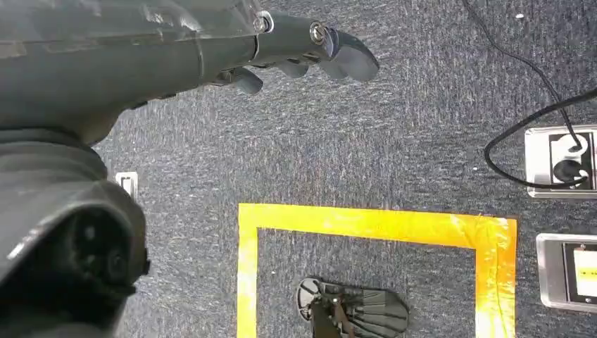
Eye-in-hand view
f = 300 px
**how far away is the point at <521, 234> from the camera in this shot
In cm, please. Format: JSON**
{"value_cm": 48.5}

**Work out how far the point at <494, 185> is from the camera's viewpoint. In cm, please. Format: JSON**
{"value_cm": 50.3}

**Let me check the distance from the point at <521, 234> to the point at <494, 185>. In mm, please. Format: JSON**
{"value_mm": 88}

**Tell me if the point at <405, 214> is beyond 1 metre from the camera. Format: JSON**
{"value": false}

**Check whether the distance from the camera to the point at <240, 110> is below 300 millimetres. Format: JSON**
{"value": false}

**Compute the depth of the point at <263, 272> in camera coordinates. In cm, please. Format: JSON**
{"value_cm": 72.8}

